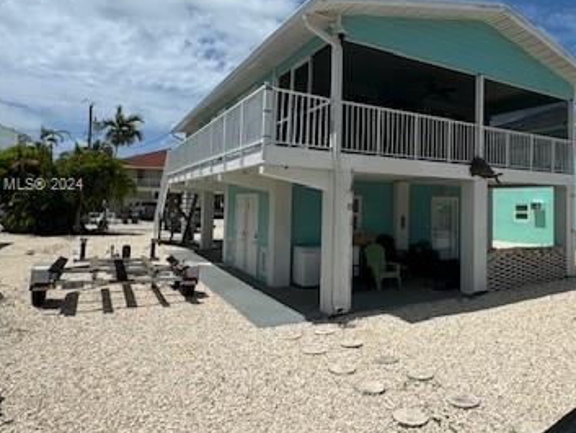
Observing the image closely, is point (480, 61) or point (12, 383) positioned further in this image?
point (480, 61)

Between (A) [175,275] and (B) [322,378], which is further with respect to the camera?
(A) [175,275]

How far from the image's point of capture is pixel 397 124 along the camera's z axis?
34.1 ft

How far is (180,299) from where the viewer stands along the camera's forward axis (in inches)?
446

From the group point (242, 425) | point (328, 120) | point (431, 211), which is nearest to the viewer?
point (242, 425)

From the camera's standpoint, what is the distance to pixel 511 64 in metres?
11.8

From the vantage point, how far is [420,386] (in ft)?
18.9

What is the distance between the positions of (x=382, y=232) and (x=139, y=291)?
253 inches

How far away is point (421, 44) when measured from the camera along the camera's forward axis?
33.6ft

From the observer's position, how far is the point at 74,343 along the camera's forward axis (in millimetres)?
8124

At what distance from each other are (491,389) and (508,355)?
1.36m

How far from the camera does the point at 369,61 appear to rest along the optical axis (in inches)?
454

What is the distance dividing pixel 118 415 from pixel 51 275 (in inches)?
243

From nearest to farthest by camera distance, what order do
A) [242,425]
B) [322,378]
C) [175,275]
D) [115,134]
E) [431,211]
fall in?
[242,425] → [322,378] → [175,275] → [431,211] → [115,134]

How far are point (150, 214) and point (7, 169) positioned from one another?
19439 mm

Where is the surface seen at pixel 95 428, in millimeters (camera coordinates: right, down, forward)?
(-1783, 2019, 5261)

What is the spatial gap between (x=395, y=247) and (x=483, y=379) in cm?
795

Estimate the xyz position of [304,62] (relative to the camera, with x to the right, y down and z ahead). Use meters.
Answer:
(0.42, -3.60, 11.27)

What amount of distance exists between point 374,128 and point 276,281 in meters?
4.60

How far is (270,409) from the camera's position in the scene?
5440 millimetres

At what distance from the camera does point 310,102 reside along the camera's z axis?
939 cm

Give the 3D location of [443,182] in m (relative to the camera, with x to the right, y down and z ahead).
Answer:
(4.01, -0.89, 12.01)

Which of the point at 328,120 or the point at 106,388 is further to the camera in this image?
the point at 328,120
